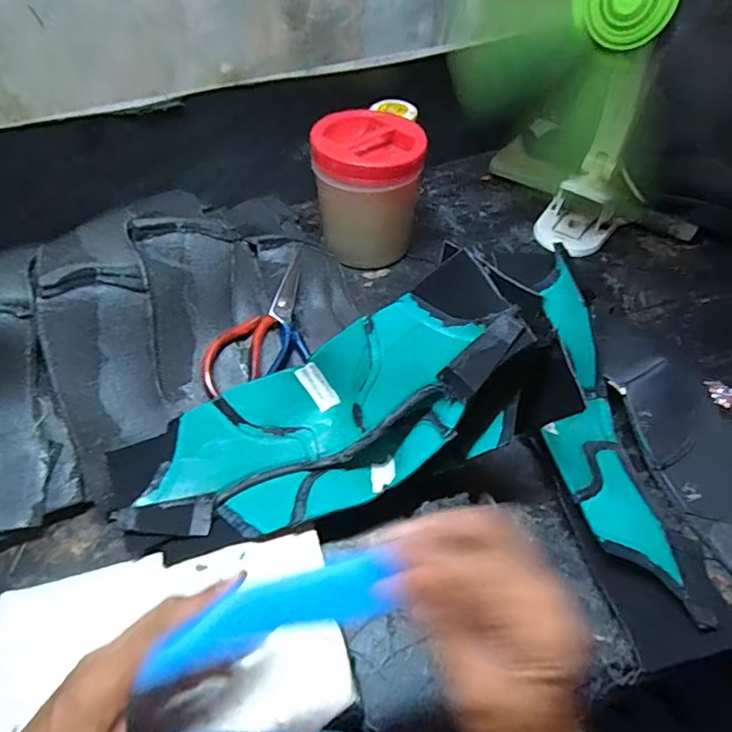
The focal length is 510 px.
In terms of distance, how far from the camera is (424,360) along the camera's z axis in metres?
0.37

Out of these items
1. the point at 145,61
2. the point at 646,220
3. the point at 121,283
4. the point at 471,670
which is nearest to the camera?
the point at 471,670

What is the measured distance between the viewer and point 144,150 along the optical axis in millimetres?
580

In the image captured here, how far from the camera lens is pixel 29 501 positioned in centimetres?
39.7

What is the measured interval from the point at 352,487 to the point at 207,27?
509 mm

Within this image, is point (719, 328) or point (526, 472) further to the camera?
point (719, 328)

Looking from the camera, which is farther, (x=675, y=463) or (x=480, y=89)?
(x=480, y=89)

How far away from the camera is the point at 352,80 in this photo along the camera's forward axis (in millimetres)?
657

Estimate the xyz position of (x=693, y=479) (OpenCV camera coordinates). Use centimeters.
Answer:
(27.8, 9.7, 43.6)

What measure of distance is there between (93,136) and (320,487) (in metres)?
0.46

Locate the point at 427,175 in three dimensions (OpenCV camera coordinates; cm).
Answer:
(9.0, -28.2, 75.8)

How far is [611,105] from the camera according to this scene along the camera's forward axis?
0.56 meters

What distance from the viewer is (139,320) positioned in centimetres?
43.6

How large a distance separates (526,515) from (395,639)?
14.5 centimetres

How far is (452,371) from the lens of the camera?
1.152 ft

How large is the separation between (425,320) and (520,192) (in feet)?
1.48

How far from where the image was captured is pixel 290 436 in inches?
16.68

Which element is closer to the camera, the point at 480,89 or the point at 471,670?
the point at 471,670

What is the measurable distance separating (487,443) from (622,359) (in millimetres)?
198

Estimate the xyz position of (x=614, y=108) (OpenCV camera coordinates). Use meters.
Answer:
(0.272, -0.282, 0.562)

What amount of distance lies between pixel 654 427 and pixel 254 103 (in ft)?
1.84

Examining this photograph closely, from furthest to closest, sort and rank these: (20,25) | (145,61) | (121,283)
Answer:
1. (145,61)
2. (20,25)
3. (121,283)

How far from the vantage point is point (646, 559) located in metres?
0.38
